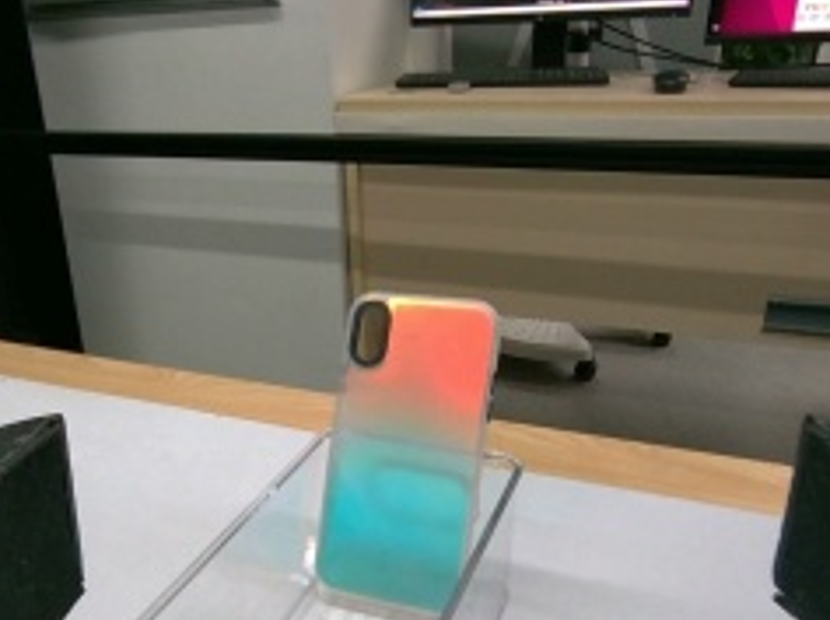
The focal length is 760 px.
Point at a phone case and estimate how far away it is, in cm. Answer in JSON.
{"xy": [407, 450], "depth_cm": 35.3}
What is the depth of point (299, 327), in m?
1.744
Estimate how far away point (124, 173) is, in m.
1.752
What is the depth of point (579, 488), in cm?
44.8
